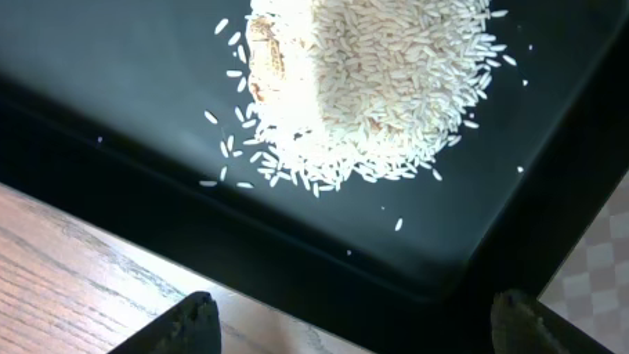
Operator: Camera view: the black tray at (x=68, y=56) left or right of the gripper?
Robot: Left.
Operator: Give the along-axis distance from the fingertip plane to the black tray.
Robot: Approx. 0.104 m.
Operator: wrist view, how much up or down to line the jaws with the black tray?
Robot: Shift 0.030 m up to line up.
